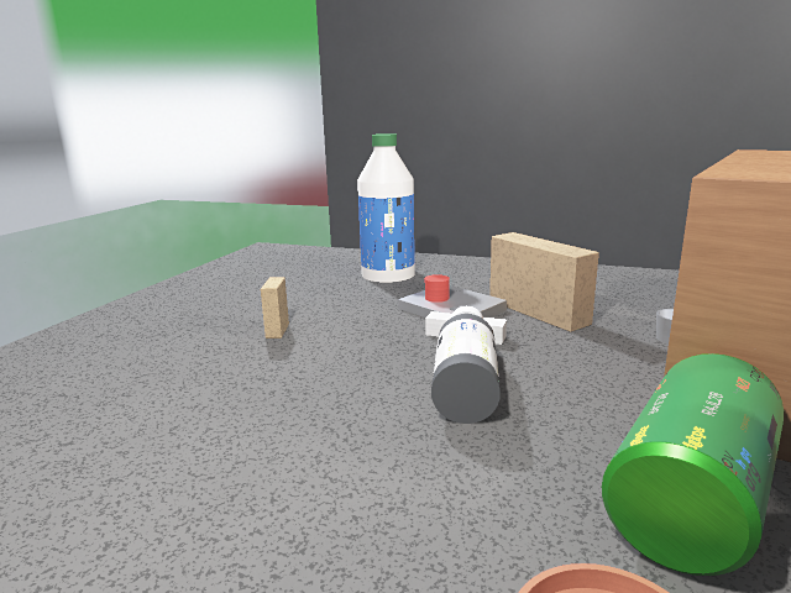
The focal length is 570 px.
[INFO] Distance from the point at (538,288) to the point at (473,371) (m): 0.215
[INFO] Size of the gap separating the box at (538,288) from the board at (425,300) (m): 0.005
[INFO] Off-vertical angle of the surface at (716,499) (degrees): 0
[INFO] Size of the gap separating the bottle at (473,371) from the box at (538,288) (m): 0.088
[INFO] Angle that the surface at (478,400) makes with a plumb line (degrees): 0
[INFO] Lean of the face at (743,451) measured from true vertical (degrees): 52
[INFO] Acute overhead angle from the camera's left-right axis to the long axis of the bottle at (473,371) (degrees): 83
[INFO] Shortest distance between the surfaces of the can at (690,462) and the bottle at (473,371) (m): 0.089
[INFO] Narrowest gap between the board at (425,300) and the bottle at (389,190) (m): 0.069
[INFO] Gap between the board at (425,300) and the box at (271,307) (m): 0.118
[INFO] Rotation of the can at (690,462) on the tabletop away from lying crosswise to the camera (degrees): 53
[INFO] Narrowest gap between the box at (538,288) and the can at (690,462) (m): 0.176
